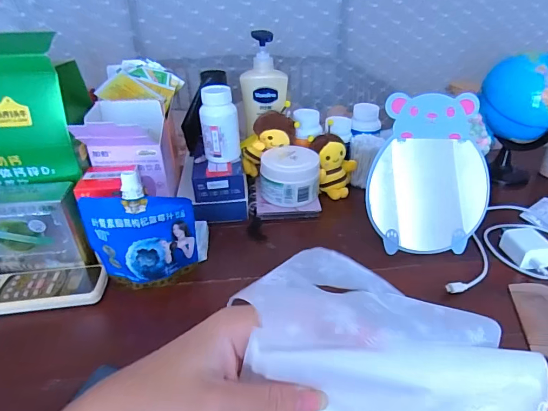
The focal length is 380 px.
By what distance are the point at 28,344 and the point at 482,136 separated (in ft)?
2.137

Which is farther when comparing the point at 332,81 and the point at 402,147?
the point at 332,81

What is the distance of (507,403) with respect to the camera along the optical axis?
17.1 centimetres

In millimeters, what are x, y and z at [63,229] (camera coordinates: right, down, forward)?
(-236, 26, 444)

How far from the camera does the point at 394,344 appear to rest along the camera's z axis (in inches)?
6.52

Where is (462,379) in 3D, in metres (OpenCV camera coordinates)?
(0.087, 0.080, 0.171)

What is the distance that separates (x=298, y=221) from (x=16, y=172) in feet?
1.161

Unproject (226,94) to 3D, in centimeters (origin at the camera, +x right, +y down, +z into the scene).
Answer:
(-6.4, -15.4, 53.4)

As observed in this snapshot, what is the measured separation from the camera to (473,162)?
1.552 feet

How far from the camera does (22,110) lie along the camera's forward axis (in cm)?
42.4

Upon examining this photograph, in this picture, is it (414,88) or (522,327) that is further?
(414,88)

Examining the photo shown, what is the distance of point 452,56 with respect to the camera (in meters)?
0.736

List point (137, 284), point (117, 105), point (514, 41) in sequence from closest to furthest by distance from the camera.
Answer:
point (137, 284)
point (117, 105)
point (514, 41)

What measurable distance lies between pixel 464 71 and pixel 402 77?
0.127 meters

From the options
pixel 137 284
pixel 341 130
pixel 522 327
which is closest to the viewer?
pixel 522 327

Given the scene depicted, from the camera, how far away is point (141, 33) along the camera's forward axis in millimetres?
674

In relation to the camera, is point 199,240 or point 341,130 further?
point 341,130

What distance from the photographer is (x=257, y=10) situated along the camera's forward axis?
2.181 feet

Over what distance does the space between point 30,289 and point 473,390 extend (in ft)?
1.482

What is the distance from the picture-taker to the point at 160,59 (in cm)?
69.9

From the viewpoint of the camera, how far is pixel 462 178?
0.480 meters

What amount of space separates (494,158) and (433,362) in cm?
61.9

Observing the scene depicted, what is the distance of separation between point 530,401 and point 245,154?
50.6 centimetres
